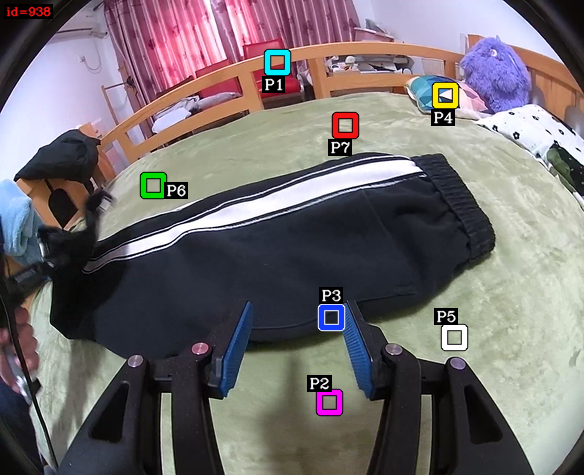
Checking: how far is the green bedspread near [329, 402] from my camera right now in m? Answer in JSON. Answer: {"answer_m": 0.149}
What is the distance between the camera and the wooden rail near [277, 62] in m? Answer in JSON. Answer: {"answer_m": 0.636}
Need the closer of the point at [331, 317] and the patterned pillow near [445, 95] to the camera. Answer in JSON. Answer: {"answer": "point at [331, 317]"}
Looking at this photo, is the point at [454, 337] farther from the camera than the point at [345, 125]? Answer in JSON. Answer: {"answer": false}
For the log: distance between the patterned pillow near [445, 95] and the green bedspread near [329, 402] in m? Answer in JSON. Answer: {"answer_m": 0.877}
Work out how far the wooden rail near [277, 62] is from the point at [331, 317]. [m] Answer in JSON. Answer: {"answer_m": 0.893}
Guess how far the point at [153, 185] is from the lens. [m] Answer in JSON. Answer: {"answer_m": 0.581}
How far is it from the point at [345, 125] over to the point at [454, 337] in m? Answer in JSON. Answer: {"answer_m": 0.562}
